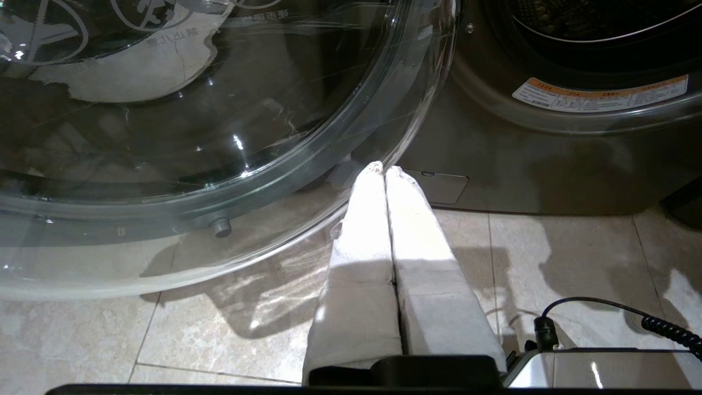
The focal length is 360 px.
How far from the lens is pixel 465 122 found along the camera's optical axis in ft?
1.826

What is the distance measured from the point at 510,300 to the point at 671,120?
40.3cm

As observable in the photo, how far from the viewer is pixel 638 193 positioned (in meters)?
0.714

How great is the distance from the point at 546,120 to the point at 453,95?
0.163 metres

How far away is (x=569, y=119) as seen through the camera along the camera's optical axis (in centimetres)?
55.2

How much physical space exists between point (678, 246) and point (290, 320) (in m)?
0.853

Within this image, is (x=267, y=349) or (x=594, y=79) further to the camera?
(x=267, y=349)

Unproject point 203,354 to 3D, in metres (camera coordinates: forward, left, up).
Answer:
(0.659, 0.272, -0.282)

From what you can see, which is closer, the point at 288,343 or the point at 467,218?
the point at 288,343

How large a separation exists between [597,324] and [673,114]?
0.405 m

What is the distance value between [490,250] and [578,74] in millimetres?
390

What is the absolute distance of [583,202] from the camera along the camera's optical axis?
746 mm

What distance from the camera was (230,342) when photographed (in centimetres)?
67.0

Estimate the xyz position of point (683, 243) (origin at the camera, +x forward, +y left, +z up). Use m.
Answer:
(0.774, -0.738, -0.090)

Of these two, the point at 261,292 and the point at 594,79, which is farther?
the point at 261,292

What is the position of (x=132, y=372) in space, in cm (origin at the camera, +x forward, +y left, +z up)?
(64.5, 39.5, -30.9)

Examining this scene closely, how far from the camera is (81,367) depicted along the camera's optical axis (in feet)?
2.132

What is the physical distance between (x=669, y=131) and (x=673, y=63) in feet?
0.393

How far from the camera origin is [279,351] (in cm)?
66.2

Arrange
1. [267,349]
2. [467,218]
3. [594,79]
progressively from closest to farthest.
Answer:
1. [594,79]
2. [267,349]
3. [467,218]

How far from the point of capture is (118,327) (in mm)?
685

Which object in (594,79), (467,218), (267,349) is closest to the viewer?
(594,79)

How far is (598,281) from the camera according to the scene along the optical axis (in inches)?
28.81
